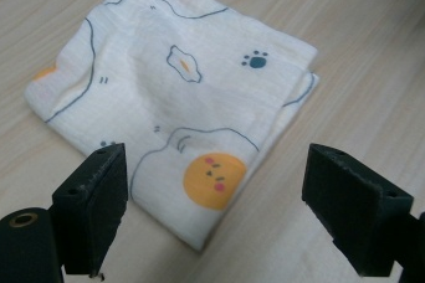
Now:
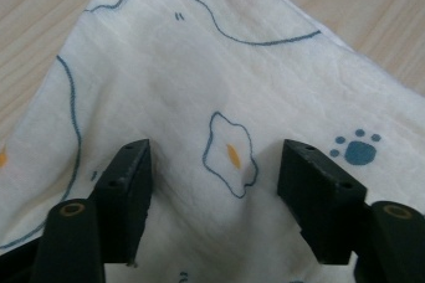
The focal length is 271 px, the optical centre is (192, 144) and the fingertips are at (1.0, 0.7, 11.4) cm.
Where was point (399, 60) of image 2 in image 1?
[286, 23]
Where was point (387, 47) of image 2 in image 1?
[278, 18]
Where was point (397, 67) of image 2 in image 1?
[284, 26]
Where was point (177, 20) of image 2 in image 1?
[151, 9]
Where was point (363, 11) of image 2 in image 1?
[264, 3]
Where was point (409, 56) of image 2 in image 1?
[291, 21]
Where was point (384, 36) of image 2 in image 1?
[276, 13]
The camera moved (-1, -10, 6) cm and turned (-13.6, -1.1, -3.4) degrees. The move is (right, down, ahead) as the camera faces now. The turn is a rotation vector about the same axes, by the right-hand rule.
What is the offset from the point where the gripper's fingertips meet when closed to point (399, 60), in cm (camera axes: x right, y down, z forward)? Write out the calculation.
Same point in image 1: (286, 23)
Lens distortion: small
With the camera's turn undone = (286, 23) rotated by (13.6, 1.1, 3.4) degrees = (317, -59)
Disparity in y = -59 − 60 = -119 px
Pixels from centre = -59 − 144 = -203 px
Depth = (focal length × move down − pixels from centre × move ahead) ÷ disparity = (271 × (-10) − (-203) × 6) ÷ (-119) = (-2710 − (-1218)) ÷ (-119) = -1492 ÷ (-119) = 12.5 cm
Right of the camera ≈ 9.7 cm
Down from the camera ≈ -3.9 cm
Offset = (right, down, depth) − fingertips = (9.7, -3.9, 12.5) − (1.0, 0.7, 11.4) = (8.7, -4.6, 1.1) cm
If I closed now, would that point be between the fingertips? no
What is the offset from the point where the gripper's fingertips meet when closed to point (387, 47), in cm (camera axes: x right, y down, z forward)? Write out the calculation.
Same point in image 1: (278, 18)
Lens distortion: small
With the camera's turn undone = (278, 18) rotated by (13.6, 1.1, 3.4) degrees = (308, -66)
Disparity in y = -66 − 47 = -113 px
Pixels from centre = -66 − 144 = -210 px
Depth = (focal length × move down − pixels from centre × move ahead) ÷ disparity = (271 × (-10) − (-210) × 6) ÷ (-113) = (-2710 − (-1260)) ÷ (-113) = -1450 ÷ (-113) = 12.8 cm
Right of the camera = (x − centre x) × depth ÷ focal length = (387 − 192) × 12.8 ÷ 271 = 9.2 cm
Down from the camera = (y − centre y) × depth ÷ focal length = (47 − 144) × 12.8 ÷ 271 = -4.6 cm
Offset = (right, down, depth) − fingertips = (9.2, -4.6, 12.8) − (1.0, 0.7, 11.4) = (8.2, -5.3, 1.4) cm
If I closed now, would that point be between the fingertips? no
